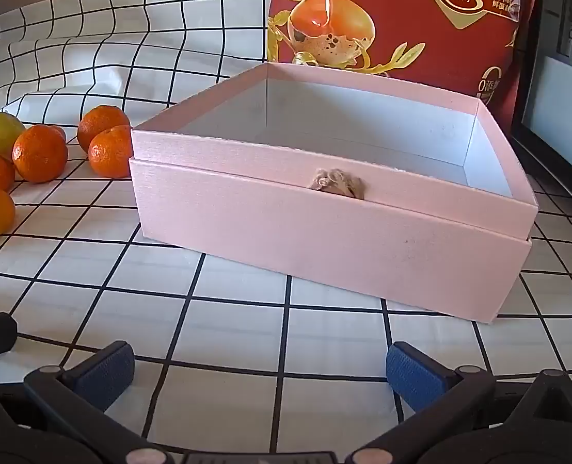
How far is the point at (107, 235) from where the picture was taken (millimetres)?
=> 222 millimetres
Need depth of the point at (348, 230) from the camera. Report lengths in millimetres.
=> 171 millimetres
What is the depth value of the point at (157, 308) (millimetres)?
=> 176 millimetres
